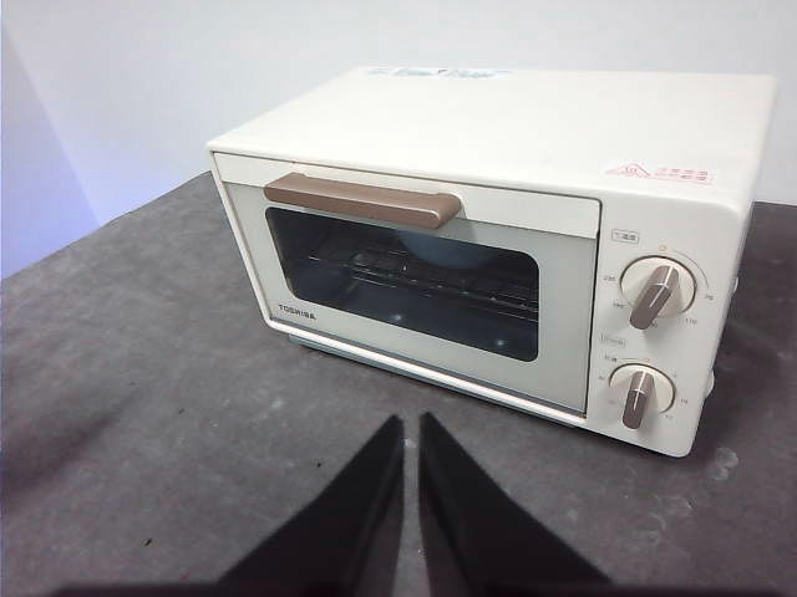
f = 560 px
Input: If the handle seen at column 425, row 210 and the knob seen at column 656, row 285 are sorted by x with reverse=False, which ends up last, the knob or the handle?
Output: The knob
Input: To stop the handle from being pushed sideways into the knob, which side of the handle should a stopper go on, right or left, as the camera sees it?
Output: Right
